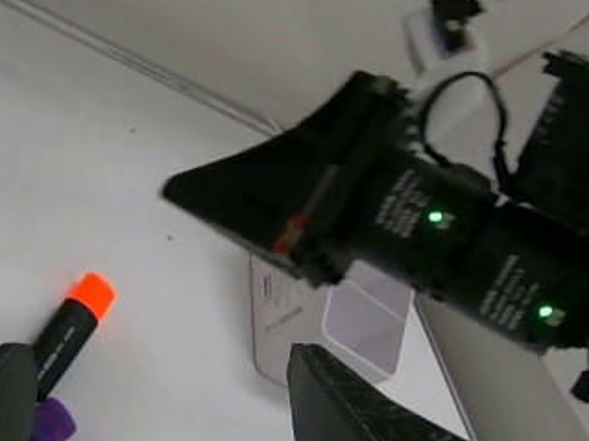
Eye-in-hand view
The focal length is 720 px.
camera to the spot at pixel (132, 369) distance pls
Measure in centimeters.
Roughly 47.2 cm
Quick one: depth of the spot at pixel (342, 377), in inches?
Roughly 4.7 in
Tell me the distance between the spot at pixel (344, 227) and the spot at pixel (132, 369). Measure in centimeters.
Roughly 21.5 cm
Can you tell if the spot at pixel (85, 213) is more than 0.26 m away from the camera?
Yes
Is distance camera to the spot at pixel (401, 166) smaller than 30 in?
Yes
